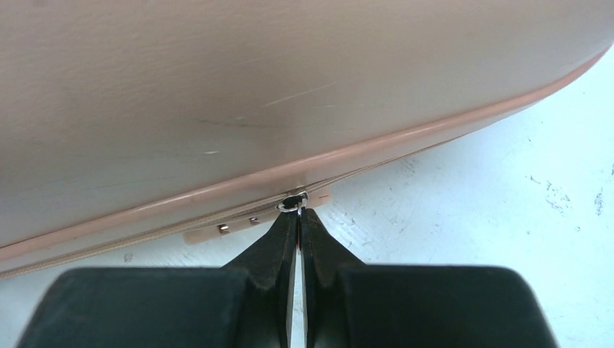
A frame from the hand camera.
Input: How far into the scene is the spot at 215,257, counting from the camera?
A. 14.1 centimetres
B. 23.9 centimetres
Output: B.
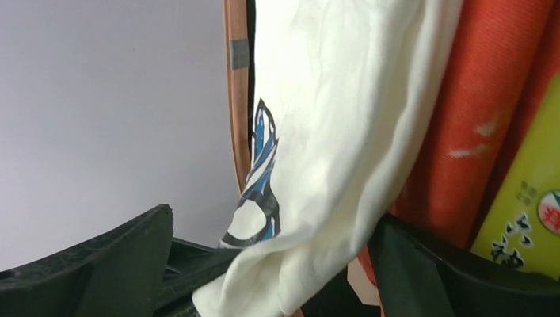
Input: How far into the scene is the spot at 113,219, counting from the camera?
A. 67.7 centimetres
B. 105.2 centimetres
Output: A.
